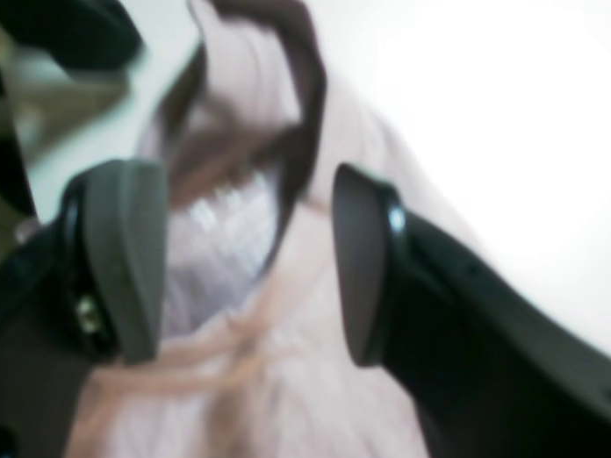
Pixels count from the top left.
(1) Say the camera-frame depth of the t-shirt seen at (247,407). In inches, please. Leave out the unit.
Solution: 8.2
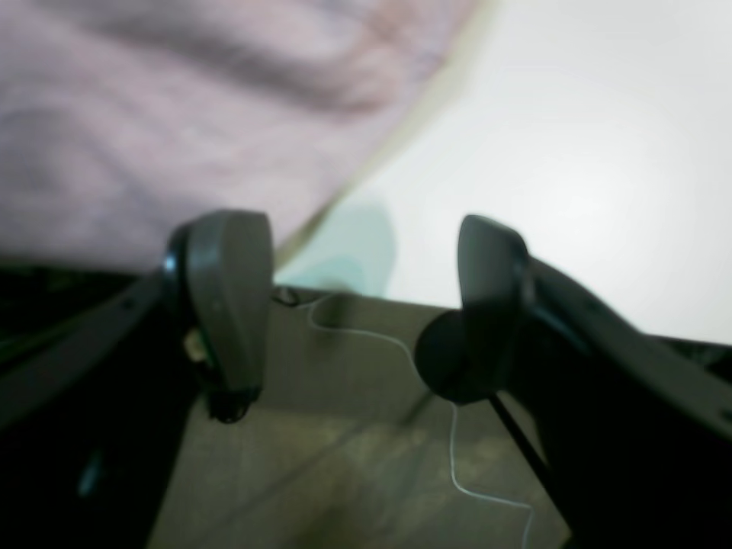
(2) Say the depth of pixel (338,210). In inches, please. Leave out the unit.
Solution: 5.5
